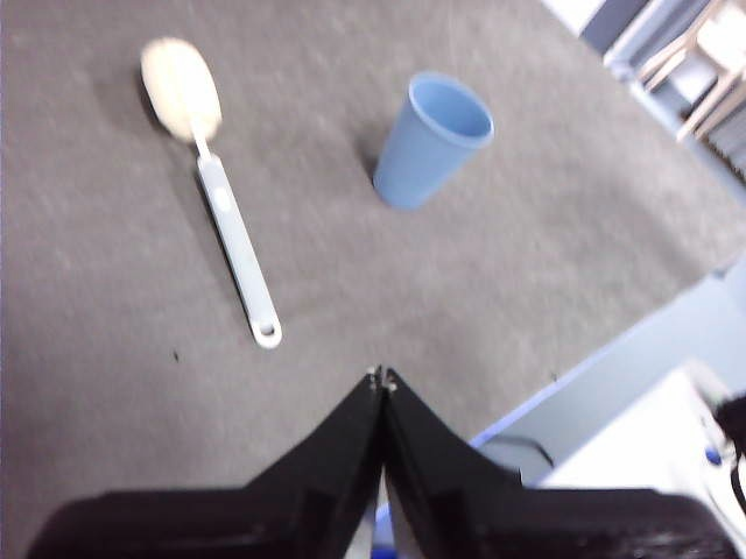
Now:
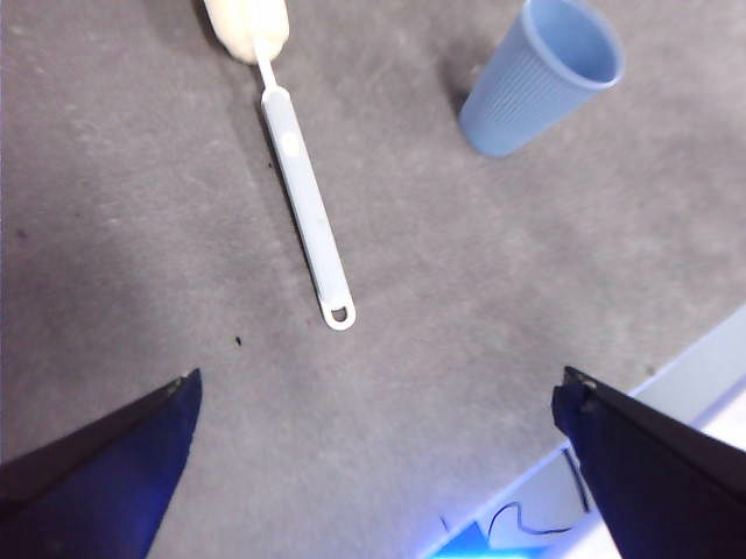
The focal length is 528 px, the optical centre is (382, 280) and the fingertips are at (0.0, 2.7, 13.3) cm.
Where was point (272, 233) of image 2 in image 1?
[207, 270]
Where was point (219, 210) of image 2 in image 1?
[160, 253]
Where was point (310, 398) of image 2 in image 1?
[241, 402]
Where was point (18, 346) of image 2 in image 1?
out of view
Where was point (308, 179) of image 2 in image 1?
[238, 227]
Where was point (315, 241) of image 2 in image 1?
[244, 275]
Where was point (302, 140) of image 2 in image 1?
[232, 196]
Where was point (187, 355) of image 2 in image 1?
[129, 368]
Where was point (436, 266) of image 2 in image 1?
[356, 294]
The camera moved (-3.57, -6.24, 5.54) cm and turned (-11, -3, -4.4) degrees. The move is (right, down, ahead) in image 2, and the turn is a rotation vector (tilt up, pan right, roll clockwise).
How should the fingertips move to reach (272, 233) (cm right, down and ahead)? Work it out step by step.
Match in image 1: (207, 270)
Lens distortion: small
Corrected for the turn = (207, 270) rotated by (11, 3, 4.4) degrees = (239, 155)
Parallax in y = 155 - 233 = -78 px
Pixels from centre = 155 - 280 = -125 px
Depth = (focal length * move down - pixels from centre * move ahead) / parallax = (528 * (-6.24) - (-125) * 5.54) / (-78) = (-3294.72 - (-692.5)) / (-78) = -2602.22 / (-78) = 33.4 cm
Right of the camera = (x - centre x) * depth / focal length = (272 - 382) * 33.4 / 528 = -7.0 cm
Down from the camera = (y - centre y) * depth / focal length = (233 - 280) * 33.4 / 528 = -3.0 cm
Offset = (right, down, depth) - fingertips = (-7.0, -3.0, 33.4) - (0.0, 2.7, 13.3) = (-7.0, -5.7, 20.1) cm
Between the fingers? no
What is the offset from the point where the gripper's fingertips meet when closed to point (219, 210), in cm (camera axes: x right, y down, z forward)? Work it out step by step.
Match in image 1: (160, 253)
Lens distortion: small
Corrected for the turn = (160, 253) rotated by (11, 3, 4.4) degrees = (192, 134)
Parallax in y = 134 - 210 = -76 px
Pixels from centre = 134 - 280 = -146 px
Depth = (focal length * move down - pixels from centre * move ahead) / parallax = (528 * (-6.24) - (-146) * 5.54) / (-76) = (-3294.72 - (-808.84)) / (-76) = -2485.88 / (-76) = 32.7 cm
Right of the camera = (x - centre x) * depth / focal length = (219 - 382) * 32.7 / 528 = -10.1 cm
Down from the camera = (y - centre y) * depth / focal length = (210 - 280) * 32.7 / 528 = -4.3 cm
Offset = (right, down, depth) - fingertips = (-10.1, -4.3, 32.7) - (0.0, 2.7, 13.3) = (-10.1, -7.0, 19.4) cm
Between the fingers? no
